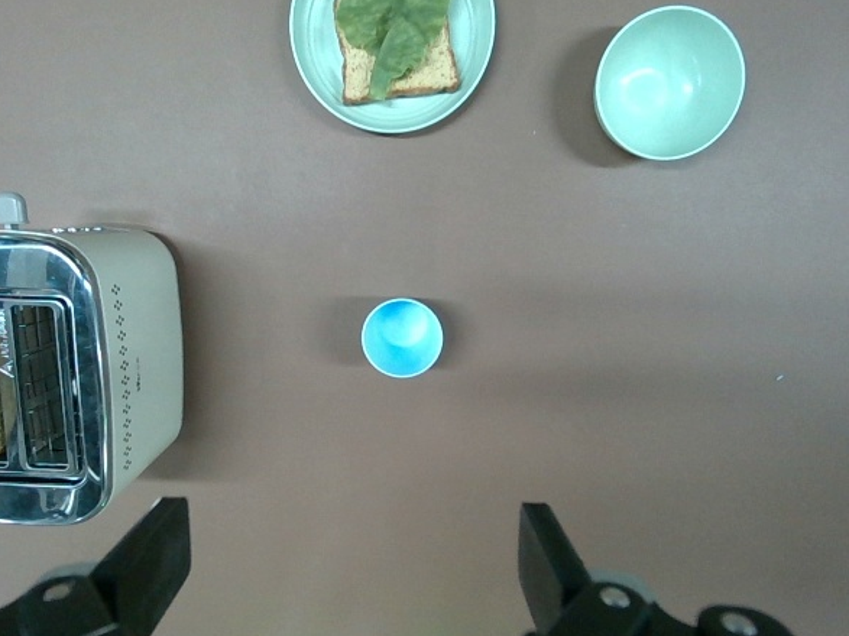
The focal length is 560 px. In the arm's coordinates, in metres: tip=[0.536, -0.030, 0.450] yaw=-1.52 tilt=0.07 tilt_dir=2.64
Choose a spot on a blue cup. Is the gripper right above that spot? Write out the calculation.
Blue cup: at (401, 336)
Spot straight below the gripper: (396, 319)
Gap right in the image ≈ 0.005 m
Gap up in the image ≈ -0.019 m
Image right, in the arm's axes = (cos(yaw), sin(yaw)) = (cos(-1.52), sin(-1.52)) = (0.051, -0.999)
Image up, in the arm's axes = (-sin(yaw), cos(yaw)) = (0.999, 0.051)
Move = gap right × image right + gap up × image up = 0.005 × (0.051, -0.999) + (-0.019) × (0.999, 0.051) = (-0.019, -0.006) m
Goal = tip + move = (0.536, -0.030) + (-0.019, -0.006) = (0.517, -0.036) m
Distance to move = √((-0.019)² + (-0.006)²) = 0.01992 m
Lined up (within 0.02 m)? 0.01992 < 0.02, so yes
